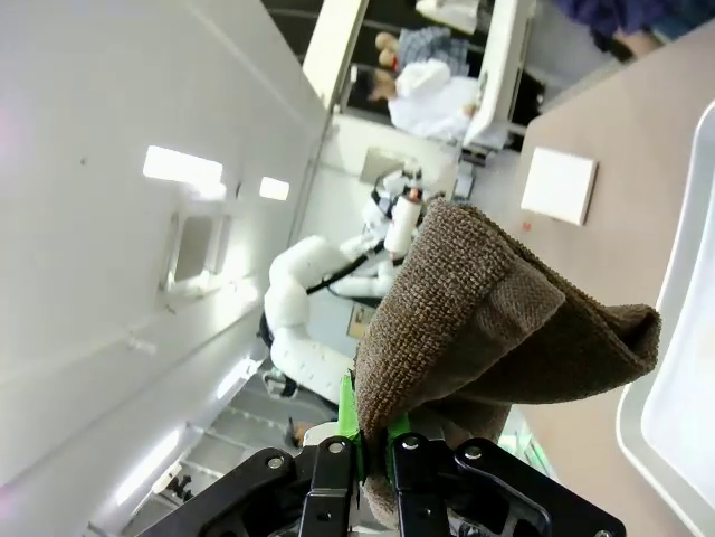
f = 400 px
Query: Depth ordering question: the spot at (604, 177) in front of the spot at (491, 86) relative to the camera? Yes or no?
Result: yes
Query: Range to the folded brown cloth at (492, 324)?
Result: about 0.10m
Query: From where the camera stands, is the spot at (616, 263) or the spot at (142, 350) closer?
Result: the spot at (616, 263)
Query: Depth estimate for the spot at (310, 121), please.
Result: about 4.97m
Query: what depth is the spot at (355, 57) at
Result: about 5.39m
Query: How far off is the spot at (280, 217) from whoever took this picture?
Result: about 4.96m
